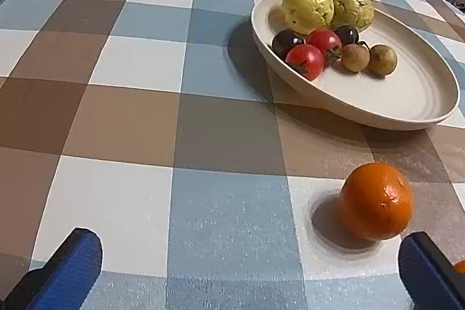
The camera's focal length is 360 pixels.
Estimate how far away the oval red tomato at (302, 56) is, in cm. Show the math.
Physical size ≈ 3.2 cm
Opposite edges: (292, 48), (321, 71)
Size in the image = √((321 - 292)² + (71 - 48)²) = 37 px
Distance from the camera = focal length × physical size / size in the image = 360 × 3.2 / 37 = 31.1 cm
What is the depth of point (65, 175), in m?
0.20
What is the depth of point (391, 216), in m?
0.19
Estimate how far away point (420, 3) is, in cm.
60.0
